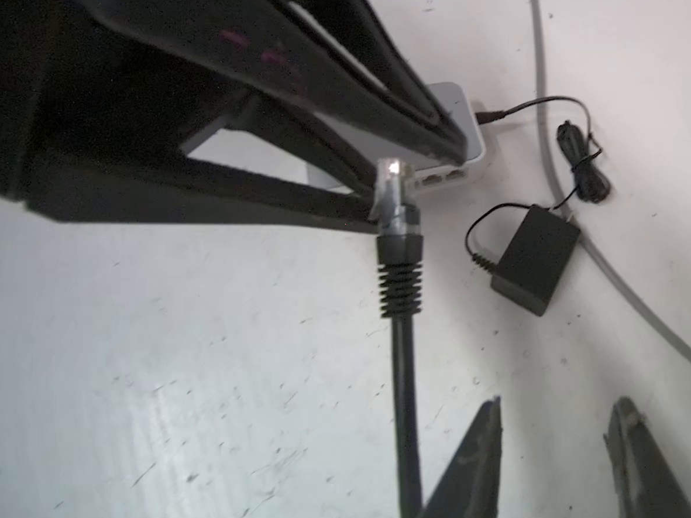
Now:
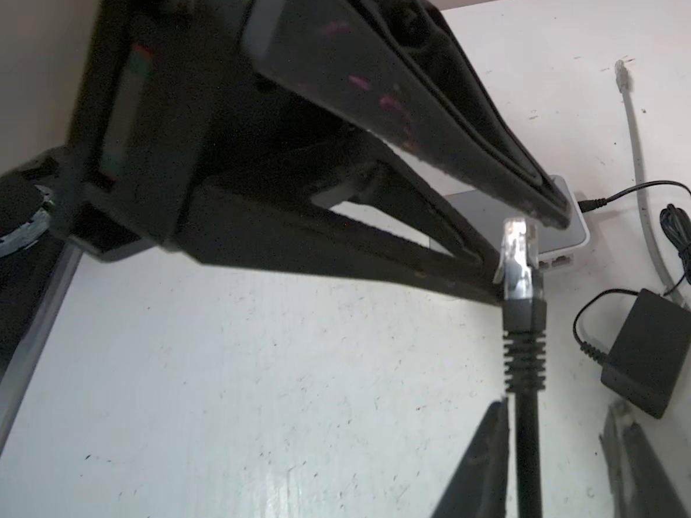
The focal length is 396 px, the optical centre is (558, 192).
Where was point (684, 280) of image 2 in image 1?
[574, 193]
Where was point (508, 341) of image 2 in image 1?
[384, 273]
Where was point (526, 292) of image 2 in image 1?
[400, 229]
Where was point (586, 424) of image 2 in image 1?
[474, 325]
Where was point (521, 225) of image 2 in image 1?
[395, 166]
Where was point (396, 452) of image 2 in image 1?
[281, 363]
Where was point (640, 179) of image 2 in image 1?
[541, 92]
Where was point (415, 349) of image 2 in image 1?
[296, 264]
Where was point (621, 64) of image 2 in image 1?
out of view
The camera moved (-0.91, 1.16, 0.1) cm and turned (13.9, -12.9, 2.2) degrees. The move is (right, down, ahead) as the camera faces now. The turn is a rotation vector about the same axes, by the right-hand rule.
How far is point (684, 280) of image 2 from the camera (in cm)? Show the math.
In image 1: (574, 193)
Lens distortion: small
With the camera's turn undone = (574, 193) rotated by (-13.9, 12.9, -2.2) degrees = (670, 291)
Shift in x = 670 - 684 = -14 px
Pixels from centre = 670 - 558 = 112 px
Depth = (focal length * move right - pixels from centre * move ahead) / shift = (396 * (-0.91) - 112 * 0.1) / (-14) = (-360.36 - 11.2) / (-14) = -371.56 / (-14) = 26.5 cm
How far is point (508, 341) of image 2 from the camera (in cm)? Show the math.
In image 1: (384, 273)
Lens distortion: small, but non-square pixels can throw off triangulation
Depth by eye ~ 10.8 cm
